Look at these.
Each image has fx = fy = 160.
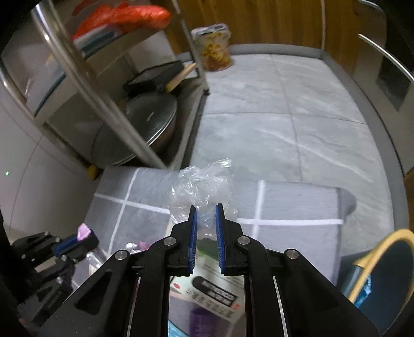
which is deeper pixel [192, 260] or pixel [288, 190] Pixel [288, 190].
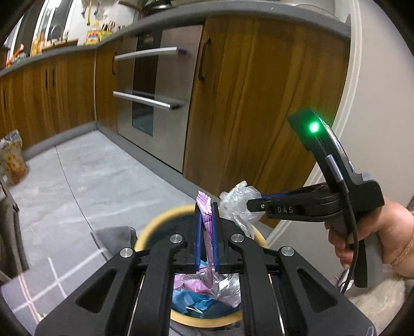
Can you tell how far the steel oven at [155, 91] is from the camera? 59.2 cm.
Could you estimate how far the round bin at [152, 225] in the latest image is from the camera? 29.0 cm.
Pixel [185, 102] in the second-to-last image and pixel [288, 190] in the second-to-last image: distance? 53.1 cm.
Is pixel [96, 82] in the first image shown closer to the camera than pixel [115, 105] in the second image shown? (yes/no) Yes.
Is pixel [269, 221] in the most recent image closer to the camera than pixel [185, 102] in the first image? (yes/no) Yes.
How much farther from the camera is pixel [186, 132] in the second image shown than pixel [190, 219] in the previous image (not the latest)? 48.6 cm.
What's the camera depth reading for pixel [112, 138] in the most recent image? 104.5 cm.
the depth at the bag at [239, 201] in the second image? 23.4 cm.
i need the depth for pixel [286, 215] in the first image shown 20.4 cm.
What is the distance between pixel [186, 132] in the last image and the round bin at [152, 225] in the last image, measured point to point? 39.0 cm.
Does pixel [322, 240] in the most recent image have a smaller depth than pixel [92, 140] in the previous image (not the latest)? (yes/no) Yes.
